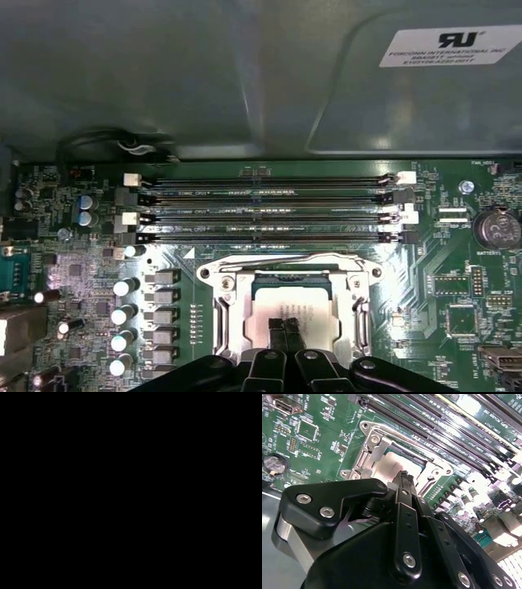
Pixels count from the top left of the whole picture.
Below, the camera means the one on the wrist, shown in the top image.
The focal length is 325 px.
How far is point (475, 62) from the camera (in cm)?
8.5
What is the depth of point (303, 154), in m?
0.179
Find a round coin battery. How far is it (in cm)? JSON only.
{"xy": [496, 228], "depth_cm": 17.2}
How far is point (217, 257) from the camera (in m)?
0.180
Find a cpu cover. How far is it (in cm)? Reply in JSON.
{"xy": [230, 323], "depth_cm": 17.1}
